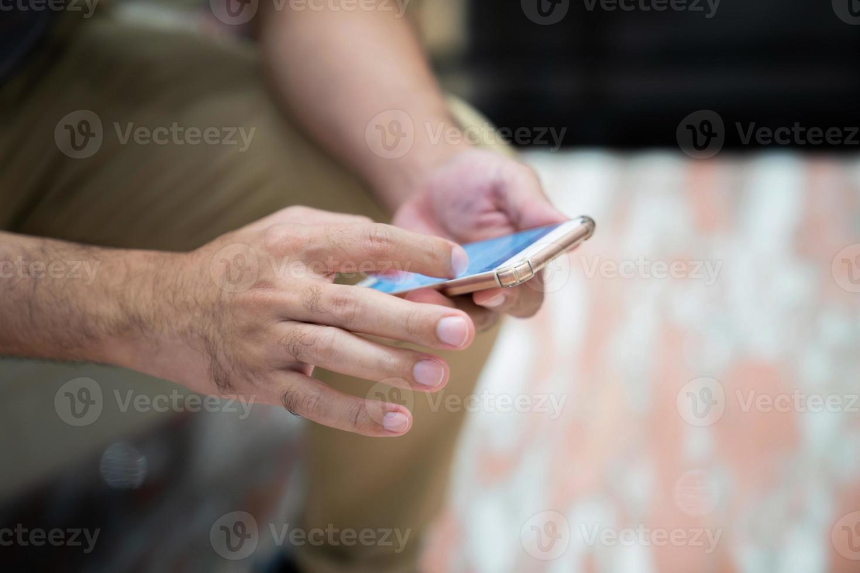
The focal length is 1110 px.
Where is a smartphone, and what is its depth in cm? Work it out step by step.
Location: (494, 261)
Edge pixels: (358, 285), (592, 232)
Size in the image = √((592 - 358)² + (285 - 232)²) = 240 px
Physical size ≈ 13.0 cm
Depth = focal length · physical size / size in the image = 1110 · 13.0 / 240 = 60.1 cm
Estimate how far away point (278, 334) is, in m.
0.564
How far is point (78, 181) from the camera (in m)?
0.769
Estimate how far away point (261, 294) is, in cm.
56.7
